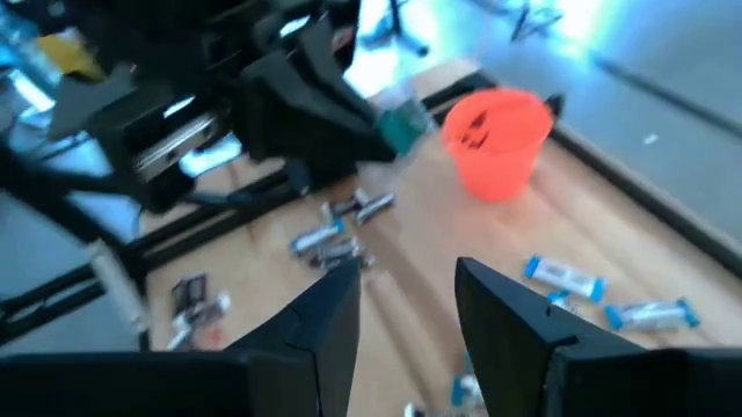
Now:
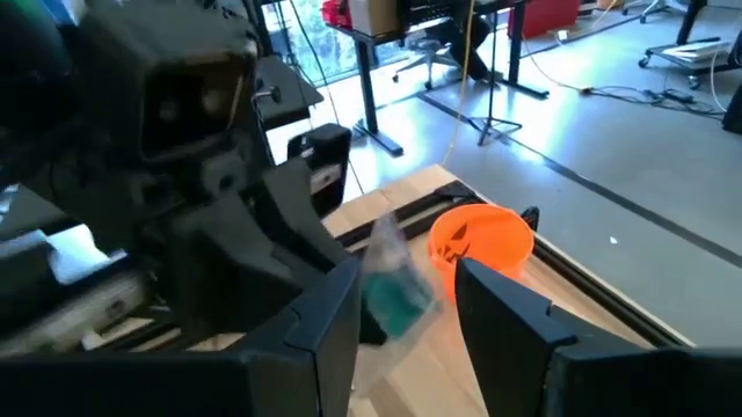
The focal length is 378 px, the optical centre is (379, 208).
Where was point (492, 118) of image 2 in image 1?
[529, 8]
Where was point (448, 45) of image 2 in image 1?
out of view
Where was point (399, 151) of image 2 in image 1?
[425, 49]
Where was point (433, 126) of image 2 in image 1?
[461, 21]
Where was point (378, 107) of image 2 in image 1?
[402, 2]
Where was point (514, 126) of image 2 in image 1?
[554, 16]
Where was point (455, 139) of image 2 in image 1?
[485, 35]
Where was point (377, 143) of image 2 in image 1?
[402, 41]
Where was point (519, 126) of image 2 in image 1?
[560, 16]
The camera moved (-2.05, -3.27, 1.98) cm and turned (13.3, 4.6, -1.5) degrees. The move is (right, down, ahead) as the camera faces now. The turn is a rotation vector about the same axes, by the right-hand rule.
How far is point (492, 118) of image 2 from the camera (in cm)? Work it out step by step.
In image 1: (529, 8)
Lens distortion: small
Corrected for the turn = (529, 8) rotated by (-13.3, -4.6, 1.5) degrees = (487, 116)
Disparity in x = 487 - 492 = -5 px, too small to triangulate
Depth: about 283.0 cm
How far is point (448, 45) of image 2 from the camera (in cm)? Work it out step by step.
In image 1: out of view, so can't triangulate
Depth: about 333.1 cm
